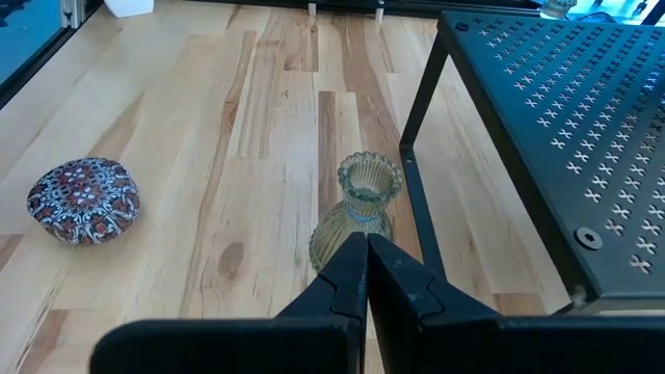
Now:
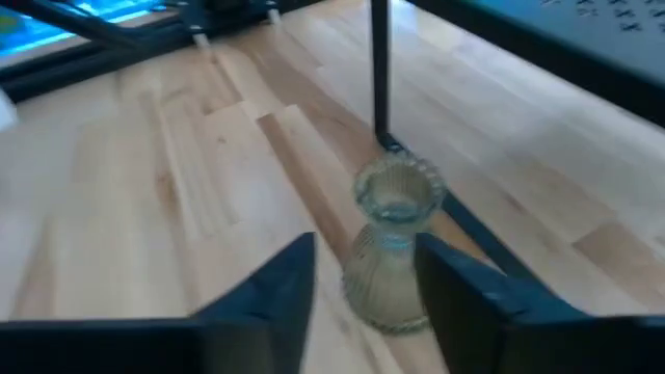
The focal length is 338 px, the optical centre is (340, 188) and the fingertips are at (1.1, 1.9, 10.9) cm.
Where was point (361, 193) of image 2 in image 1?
[344, 174]
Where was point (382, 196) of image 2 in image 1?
[359, 182]
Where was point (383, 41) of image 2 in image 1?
[437, 77]
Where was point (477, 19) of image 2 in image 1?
[477, 90]
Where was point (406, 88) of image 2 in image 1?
[447, 121]
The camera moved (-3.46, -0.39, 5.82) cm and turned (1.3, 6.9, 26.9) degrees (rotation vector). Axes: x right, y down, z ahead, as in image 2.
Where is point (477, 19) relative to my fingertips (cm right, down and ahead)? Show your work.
Same point in image 1: (477, 90)
Lens distortion: small
Corrected for the turn = (477, 90) rotated by (-1.3, -6.9, -26.9) degrees = (378, 61)
Disparity in x = 378 - 477 = -99 px
Pixels from centre = 378 - 340 = 38 px
Depth = (focal length · move right - pixels from centre · move ahead) / disparity = (338 · (-3.46) - 38 · 5.82) / (-99) = (-1169.48 - 221.16) / (-99) = -1390.64 / (-99) = 14.0 cm
Right of the camera ≈ 5.8 cm
Down from the camera ≈ -7.1 cm
Offset = (right, down, depth) - fingertips = (5.8, -7.1, 14.0) - (1.1, 1.9, 10.9) = (4.7, -9.0, 3.1) cm
If I closed now, would that point be between the fingertips? no
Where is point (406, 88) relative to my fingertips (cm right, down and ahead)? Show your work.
Same point in image 1: (447, 121)
Lens distortion: small
Corrected for the turn = (447, 121) rotated by (-1.3, -6.9, -26.9) degrees = (366, 99)
Disparity in x = 366 - 406 = -40 px
Pixels from centre = 366 - 340 = 26 px
Depth = (focal length · move right - pixels from centre · move ahead) / disparity = (338 · (-3.46) - 26 · 5.82) / (-40) = (-1169.48 - 151.32) / (-40) = -1320.8 / (-40) = 33.0 cm
Right of the camera = (x - centre x) · depth / focal length = (406 - 340) · 33.0 / 338 = 6.4 cm
Down from the camera = (y - centre y) · depth / focal length = (88 - 188) · 33.0 / 338 = -9.8 cm
Offset = (right, down, depth) - fingertips = (6.4, -9.8, 33.0) - (1.1, 1.9, 10.9) = (5.3, -11.7, 22.1) cm
If I closed now, would that point be between the fingertips? no
